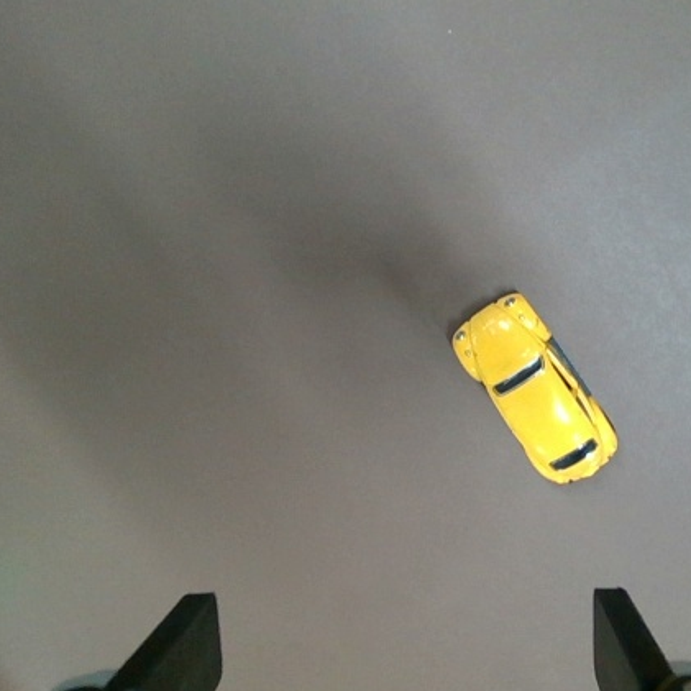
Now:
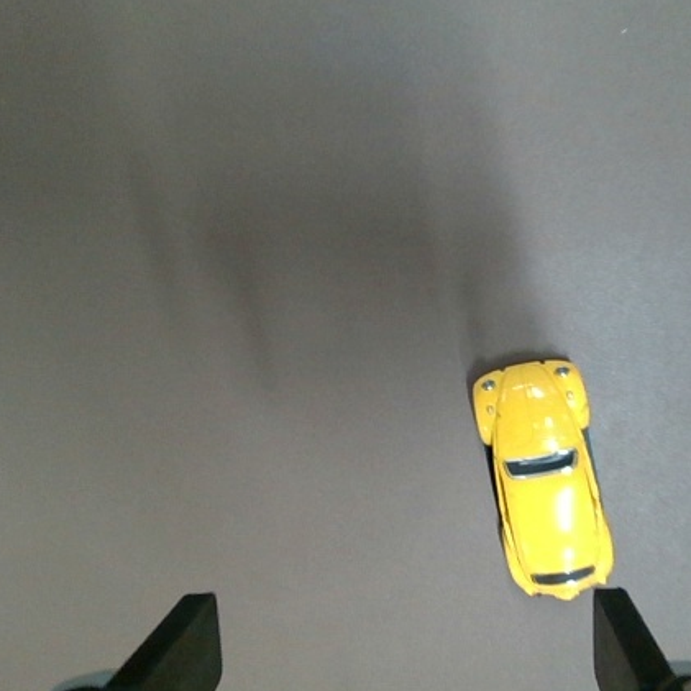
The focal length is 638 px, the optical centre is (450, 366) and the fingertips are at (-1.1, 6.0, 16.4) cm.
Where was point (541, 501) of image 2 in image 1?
[531, 404]
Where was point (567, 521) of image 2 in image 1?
[561, 412]
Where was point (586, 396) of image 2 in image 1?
[536, 313]
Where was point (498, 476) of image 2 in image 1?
[493, 400]
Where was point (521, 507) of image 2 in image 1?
[518, 414]
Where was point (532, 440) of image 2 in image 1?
[507, 363]
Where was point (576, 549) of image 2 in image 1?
[580, 431]
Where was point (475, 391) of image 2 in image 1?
[453, 343]
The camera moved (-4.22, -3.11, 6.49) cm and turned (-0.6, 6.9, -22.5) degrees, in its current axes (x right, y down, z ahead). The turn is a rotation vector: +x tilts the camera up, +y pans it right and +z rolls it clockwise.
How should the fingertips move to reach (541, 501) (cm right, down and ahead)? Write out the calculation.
Same point in image 1: (531, 404)
Lens distortion: small
With the camera's turn undone = (531, 404) rotated by (0.6, -6.9, 22.5) degrees = (436, 410)
Shift in x = 436 - 541 = -105 px
Pixels from centre = 436 - 450 = -14 px
Depth = (focal length * move right - pixels from centre * move ahead) / shift = (638 * (-4.22) - (-14) * 6.49) / (-105) = (-2692.36 - (-90.86)) / (-105) = -2601.5 / (-105) = 24.8 cm
Right of the camera = (x - centre x) * depth / focal length = (541 - 450) * 24.8 / 638 = 3.5 cm
Down from the camera = (y - centre y) * depth / focal length = (501 - 366) * 24.8 / 638 = 5.2 cm
Offset = (right, down, depth) - fingertips = (3.5, 5.2, 24.8) - (-1.1, 6.0, 16.4) = (4.6, -0.8, 8.4) cm
Between the fingers? no
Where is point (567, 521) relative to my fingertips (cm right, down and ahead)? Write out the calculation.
Same point in image 1: (561, 412)
Lens distortion: small
With the camera's turn undone = (561, 412) rotated by (0.6, -6.9, 22.5) degrees = (461, 429)
Shift in x = 461 - 567 = -106 px
Pixels from centre = 461 - 450 = 11 px
Depth = (focal length * move right - pixels from centre * move ahead) / shift = (638 * (-4.22) - 11 * 6.49) / (-106) = (-2692.36 - 71.39) / (-106) = -2763.75 / (-106) = 26.1 cm
Right of the camera = (x - centre x) * depth / focal length = (567 - 450) * 26.1 / 638 = 4.8 cm
Down from the camera = (y - centre y) * depth / focal length = (521 - 366) * 26.1 / 638 = 6.3 cm
Offset = (right, down, depth) - fingertips = (4.8, 6.3, 26.1) - (-1.1, 6.0, 16.4) = (5.9, 0.3, 9.7) cm
Between the fingers? no
